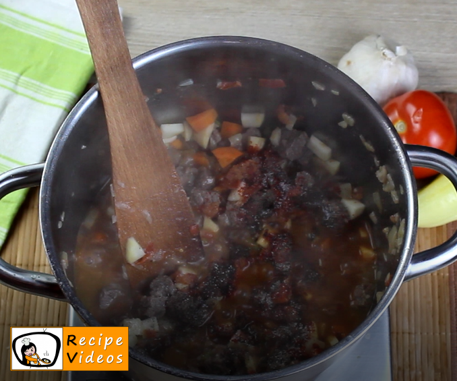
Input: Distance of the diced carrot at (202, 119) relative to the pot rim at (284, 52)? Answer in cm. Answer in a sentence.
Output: The distance separating the pot rim at (284, 52) and the diced carrot at (202, 119) is roughly 11.2 cm.
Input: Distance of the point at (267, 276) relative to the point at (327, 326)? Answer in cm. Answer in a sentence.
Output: The distance separating the point at (327, 326) and the point at (267, 276) is roughly 5.5 cm.
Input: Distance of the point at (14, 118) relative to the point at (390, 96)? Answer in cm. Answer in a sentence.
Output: The distance separating the point at (390, 96) and the point at (14, 118) is roughly 30.7 cm.
